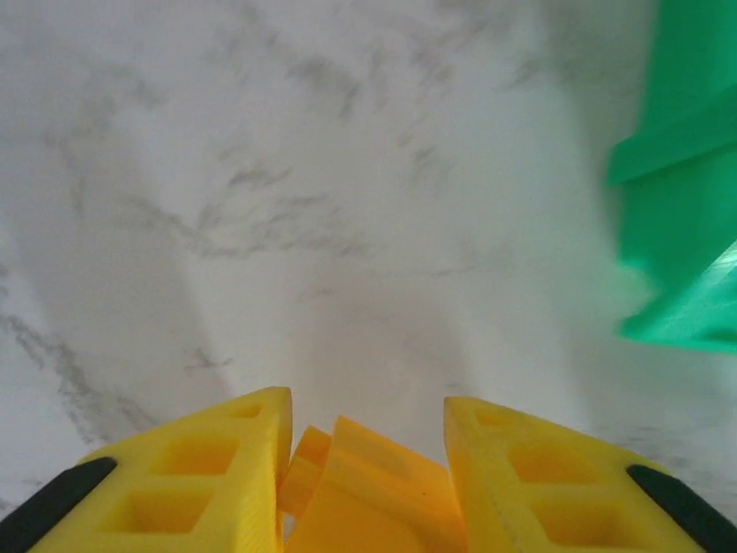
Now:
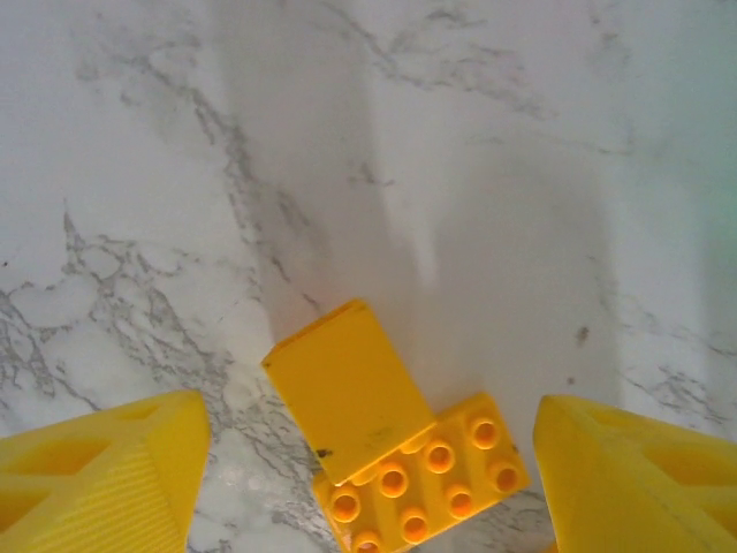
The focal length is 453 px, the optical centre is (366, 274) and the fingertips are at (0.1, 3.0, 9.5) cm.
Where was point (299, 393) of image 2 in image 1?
out of view
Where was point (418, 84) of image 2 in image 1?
[234, 255]
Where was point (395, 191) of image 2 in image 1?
[236, 368]
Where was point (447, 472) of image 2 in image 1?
out of view
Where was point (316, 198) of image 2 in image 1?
[157, 395]
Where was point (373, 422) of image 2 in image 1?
out of view
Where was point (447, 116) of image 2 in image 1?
[271, 280]
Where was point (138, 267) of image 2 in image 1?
out of view
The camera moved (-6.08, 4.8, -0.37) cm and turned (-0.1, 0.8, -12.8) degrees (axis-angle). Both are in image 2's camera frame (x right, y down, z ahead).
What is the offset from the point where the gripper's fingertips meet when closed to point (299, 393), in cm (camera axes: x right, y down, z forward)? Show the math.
Same point in image 1: out of view, so can't triangulate
Depth ≈ 11.6 cm
Right of the camera = (x - centre x) * depth / focal length = (299 - 366) * 11.6 / 453 = -1.7 cm
Down from the camera = (y - centre y) * depth / focal length = (393 - 274) * 11.6 / 453 = 3.0 cm
From the fingertips = (right, down, depth) - fingertips = (-1.7, 3.0, 11.6) - (0.1, 3.0, 9.5) = (-1.8, 0.0, 2.1) cm
If I closed now, would that point be between the fingertips? no
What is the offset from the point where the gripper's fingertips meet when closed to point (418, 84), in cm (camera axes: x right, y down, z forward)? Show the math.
Same point in image 1: (234, 255)
Lens distortion: small
Without the rotation = (234, 255) rotated by (0.1, -0.8, 12.8) degrees = (235, 225)
Disparity in x = 235 - 418 = -183 px
Pixels from centre = 235 - 366 = -131 px
Depth = (focal length * move right - pixels from centre * move ahead) / disparity = (453 * (-6.08) - (-131) * (-0.37)) / (-183) = (-2754.24 - 48.47) / (-183) = -2802.71 / (-183) = 15.3 cm
Right of the camera = (x - centre x) * depth / focal length = (418 - 366) * 15.3 / 453 = 1.8 cm
Down from the camera = (y - centre y) * depth / focal length = (84 - 274) * 15.3 / 453 = -6.4 cm
From the fingertips = (right, down, depth) - fingertips = (1.8, -6.4, 15.3) - (0.1, 3.0, 9.5) = (1.7, -9.4, 5.8) cm
If I closed now, would that point be between the fingertips? no
